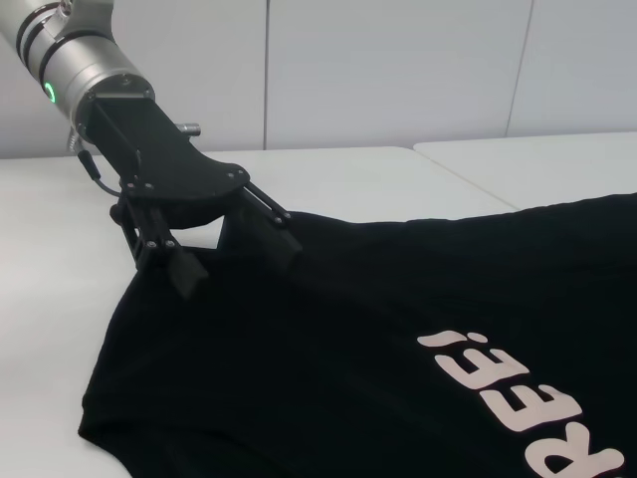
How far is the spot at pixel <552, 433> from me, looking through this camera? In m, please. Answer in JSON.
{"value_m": 0.330}
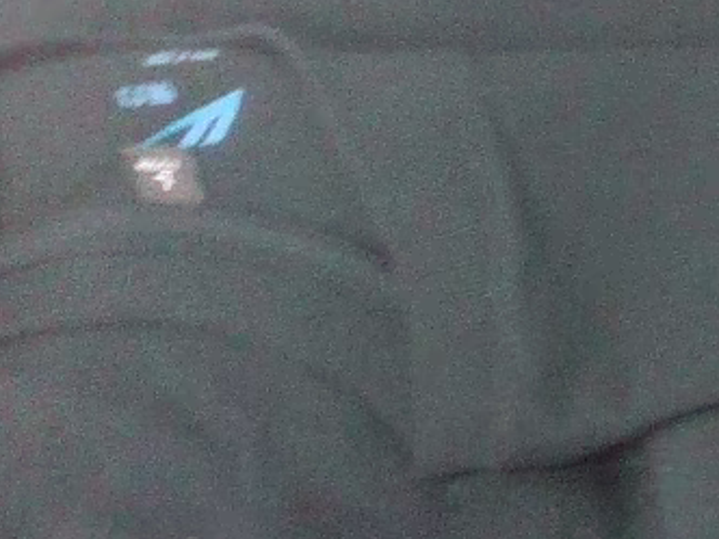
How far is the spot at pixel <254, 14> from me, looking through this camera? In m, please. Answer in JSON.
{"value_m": 0.332}
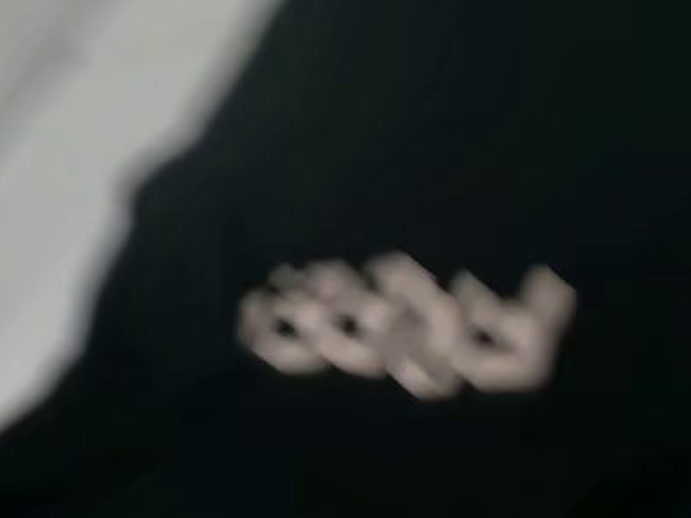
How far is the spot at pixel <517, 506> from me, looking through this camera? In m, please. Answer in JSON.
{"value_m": 0.347}
